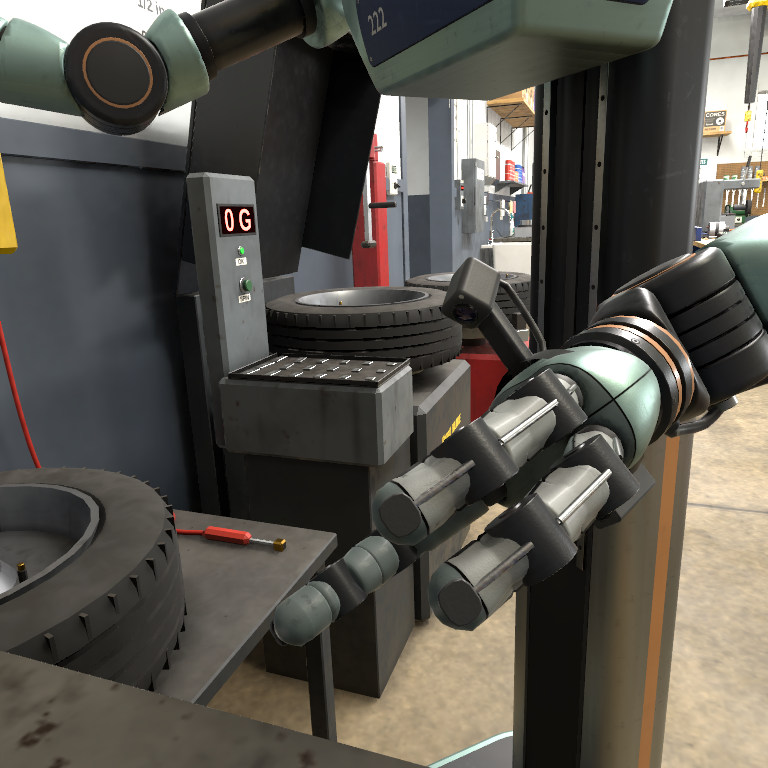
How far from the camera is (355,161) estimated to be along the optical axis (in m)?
2.15

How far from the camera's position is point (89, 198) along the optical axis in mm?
1534

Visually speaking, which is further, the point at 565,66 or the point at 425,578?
the point at 425,578

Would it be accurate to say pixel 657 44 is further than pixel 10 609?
No

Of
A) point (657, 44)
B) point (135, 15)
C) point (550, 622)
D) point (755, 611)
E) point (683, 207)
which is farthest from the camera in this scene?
point (755, 611)

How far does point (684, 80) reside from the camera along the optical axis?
56.1 centimetres

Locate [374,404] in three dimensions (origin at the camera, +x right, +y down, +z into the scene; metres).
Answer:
(-0.020, 0.043, 1.280)

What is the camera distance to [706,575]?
6.447ft

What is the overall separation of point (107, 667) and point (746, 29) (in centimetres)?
1149.6

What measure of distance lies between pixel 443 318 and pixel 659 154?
3.801 feet

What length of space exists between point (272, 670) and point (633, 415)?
5.295 feet

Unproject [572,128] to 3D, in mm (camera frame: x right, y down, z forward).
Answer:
(196, -265, 636)

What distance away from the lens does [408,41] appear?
1.844 feet

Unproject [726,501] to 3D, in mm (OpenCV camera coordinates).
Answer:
(1372, 471, 2455)

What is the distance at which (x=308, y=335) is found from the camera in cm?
164.8

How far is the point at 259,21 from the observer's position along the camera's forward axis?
0.67 meters

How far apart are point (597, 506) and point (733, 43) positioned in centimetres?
1152.8

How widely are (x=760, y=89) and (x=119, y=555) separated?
443.07 inches

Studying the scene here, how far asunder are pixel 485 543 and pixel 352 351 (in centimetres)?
149.7

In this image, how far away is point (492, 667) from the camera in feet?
5.25

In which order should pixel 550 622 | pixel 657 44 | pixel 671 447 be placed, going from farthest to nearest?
pixel 550 622, pixel 671 447, pixel 657 44

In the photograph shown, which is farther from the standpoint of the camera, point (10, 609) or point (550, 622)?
point (550, 622)

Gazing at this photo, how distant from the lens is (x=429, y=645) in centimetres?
169.1
